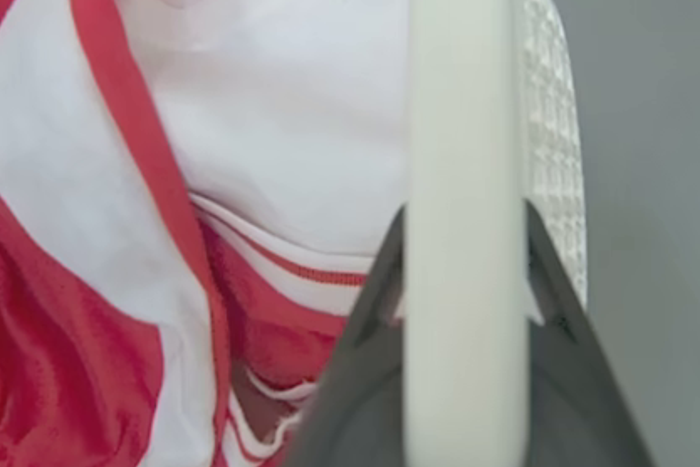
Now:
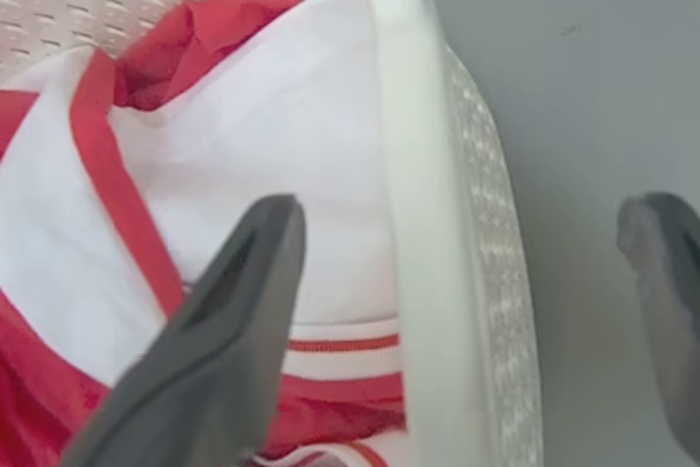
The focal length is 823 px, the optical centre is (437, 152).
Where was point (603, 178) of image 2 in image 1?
[685, 120]
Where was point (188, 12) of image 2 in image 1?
out of view
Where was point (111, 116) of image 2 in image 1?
out of view
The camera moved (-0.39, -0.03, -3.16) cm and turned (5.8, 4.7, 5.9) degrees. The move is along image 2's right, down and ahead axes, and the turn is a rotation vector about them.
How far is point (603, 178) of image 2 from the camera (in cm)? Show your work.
Match in image 1: (685, 120)
Lens distortion: small
With the camera's turn undone = (685, 120) rotated by (-5.8, -4.7, -5.9) degrees = (613, 182)
Parallax in x = 613 - 603 = 10 px
Pixels from centre = 613 - 437 = 176 px
Depth = (focal length · move right - pixels from centre · move ahead) / parallax = (823 · (-0.39) - 176 · (-3.16)) / 10 = (-320.97 - (-556.16)) / 10 = 235.19 / 10 = 23.5 cm
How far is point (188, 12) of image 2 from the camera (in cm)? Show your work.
Match in image 1: out of view, so can't triangulate
Estimated depth ≈ 21.8 cm
